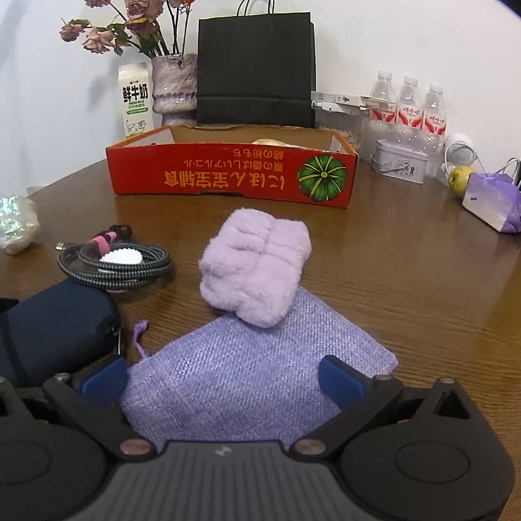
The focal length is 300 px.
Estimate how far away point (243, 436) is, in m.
0.124
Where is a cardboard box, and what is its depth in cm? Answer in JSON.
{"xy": [178, 160], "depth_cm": 34.7}
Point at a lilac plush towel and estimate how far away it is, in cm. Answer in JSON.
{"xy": [251, 266], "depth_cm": 16.9}
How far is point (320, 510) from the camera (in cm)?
3.8
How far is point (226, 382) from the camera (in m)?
0.150
